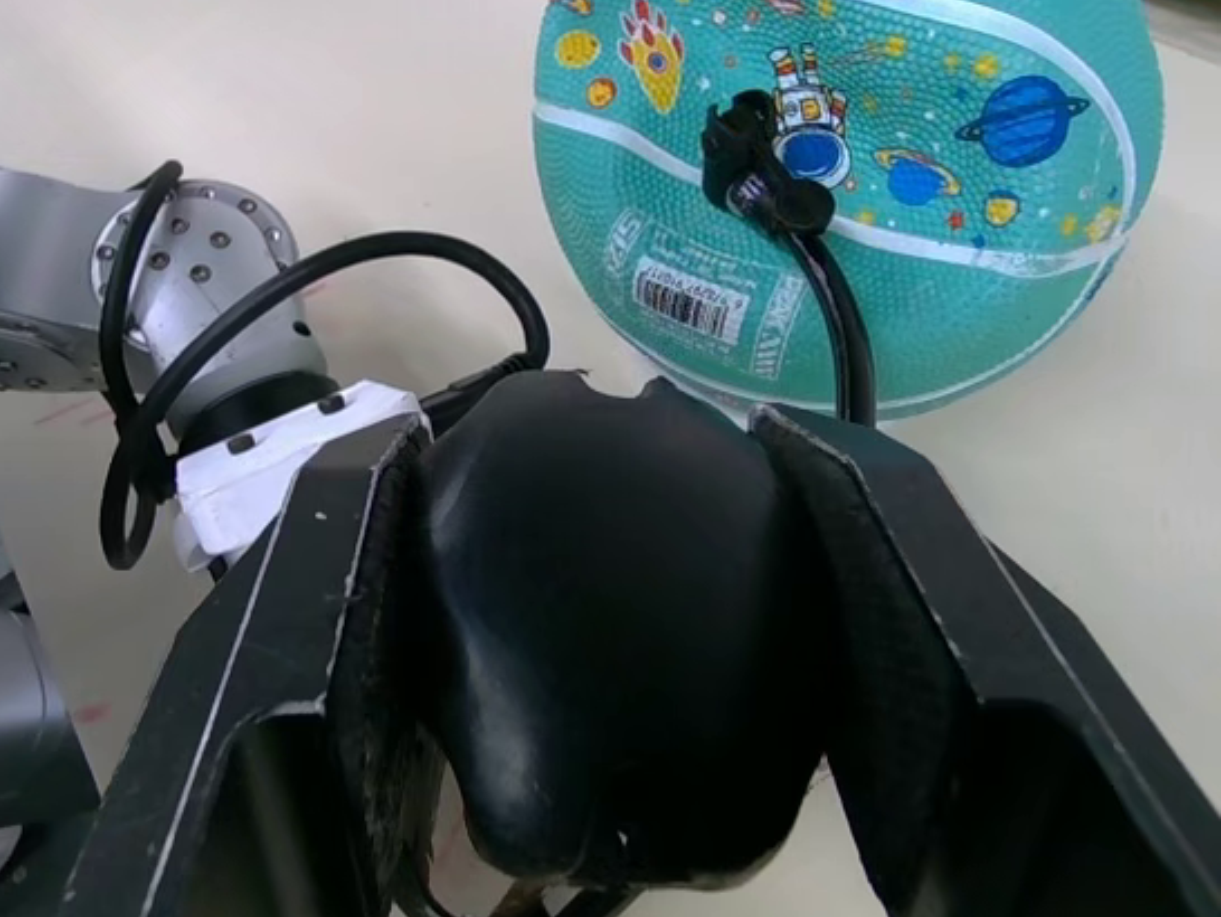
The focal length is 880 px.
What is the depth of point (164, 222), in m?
0.245
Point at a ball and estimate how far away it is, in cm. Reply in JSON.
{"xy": [935, 21], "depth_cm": 19.5}
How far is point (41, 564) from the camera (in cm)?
28.4
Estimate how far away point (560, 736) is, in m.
0.065
